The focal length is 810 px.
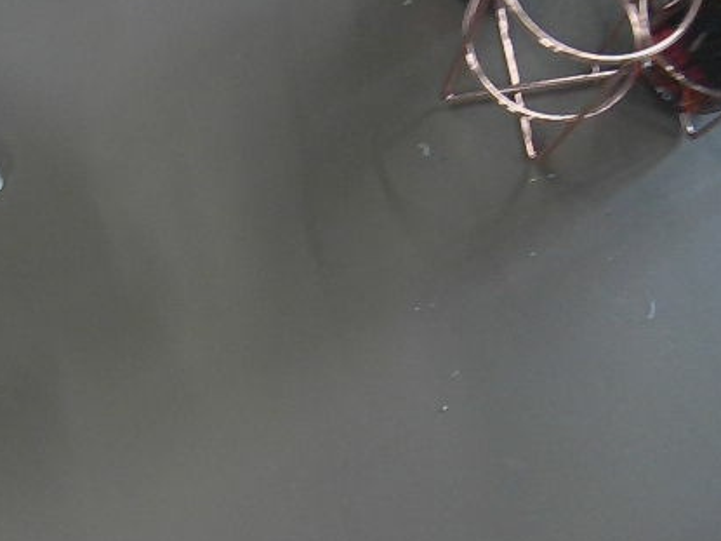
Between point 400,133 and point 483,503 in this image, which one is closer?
point 483,503

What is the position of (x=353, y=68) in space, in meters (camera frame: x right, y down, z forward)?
(-0.004, -0.107, 0.437)

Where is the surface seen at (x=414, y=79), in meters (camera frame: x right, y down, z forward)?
(0.028, -0.102, 0.439)

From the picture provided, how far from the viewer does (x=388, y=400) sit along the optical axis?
403mm

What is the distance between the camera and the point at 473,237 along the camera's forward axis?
424 millimetres

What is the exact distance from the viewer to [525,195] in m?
0.431

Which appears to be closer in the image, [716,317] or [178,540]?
[178,540]

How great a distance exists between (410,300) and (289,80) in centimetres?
13.4

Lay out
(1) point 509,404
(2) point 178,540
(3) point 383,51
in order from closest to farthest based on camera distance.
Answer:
(2) point 178,540 < (1) point 509,404 < (3) point 383,51

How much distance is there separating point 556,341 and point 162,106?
23.8 centimetres

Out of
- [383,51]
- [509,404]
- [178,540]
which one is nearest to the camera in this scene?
[178,540]

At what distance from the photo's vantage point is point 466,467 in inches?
15.73

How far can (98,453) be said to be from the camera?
1.263ft

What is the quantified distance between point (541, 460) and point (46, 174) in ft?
0.952

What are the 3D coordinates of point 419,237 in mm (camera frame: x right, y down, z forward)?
(30, -17, 422)

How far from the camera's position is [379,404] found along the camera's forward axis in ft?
1.319

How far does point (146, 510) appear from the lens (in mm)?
381

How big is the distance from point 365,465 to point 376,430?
0.018 m

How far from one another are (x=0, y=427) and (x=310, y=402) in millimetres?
153

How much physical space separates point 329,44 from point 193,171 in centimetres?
10.1

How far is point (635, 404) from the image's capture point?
413mm

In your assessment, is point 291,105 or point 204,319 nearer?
point 204,319

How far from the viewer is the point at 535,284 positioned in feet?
1.383
